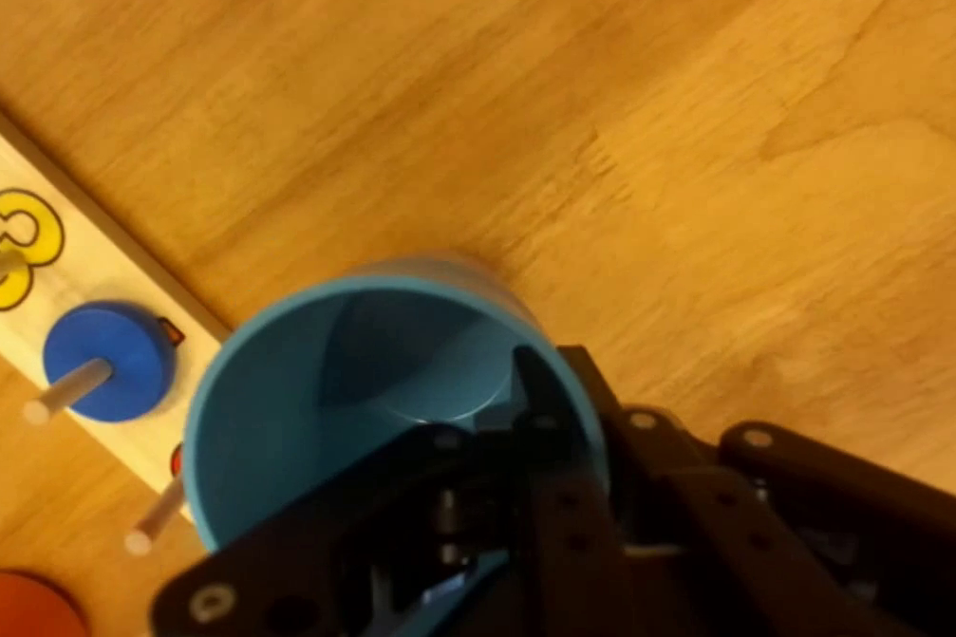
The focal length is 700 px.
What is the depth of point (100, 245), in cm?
21.4
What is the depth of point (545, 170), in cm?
20.5
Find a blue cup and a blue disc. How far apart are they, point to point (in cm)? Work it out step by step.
Blue cup: pixel (377, 355), depth ~ 20.7 cm
Blue disc: pixel (111, 331), depth ~ 21.4 cm
Offset across the image ~ 8.2 cm
Depth offset = 21.4 - 20.7 = 0.7 cm
Straight-line distance = sqrt(offset across the image**2 + depth offset**2) = sqrt(8.2**2 + 0.7**2) = 8.2 cm
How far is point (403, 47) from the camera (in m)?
0.20
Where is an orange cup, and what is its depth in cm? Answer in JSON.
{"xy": [5, 616], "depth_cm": 23.9}
